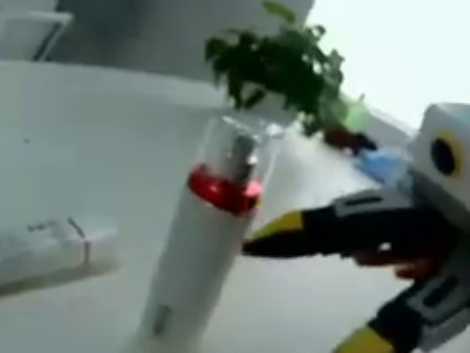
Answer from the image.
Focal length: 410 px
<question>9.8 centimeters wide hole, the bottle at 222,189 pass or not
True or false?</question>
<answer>True</answer>
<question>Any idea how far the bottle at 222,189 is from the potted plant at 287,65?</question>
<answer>They're about 77.1 centimeters apart.</answer>
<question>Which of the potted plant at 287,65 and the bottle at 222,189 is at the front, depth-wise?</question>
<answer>The bottle is closer.</answer>
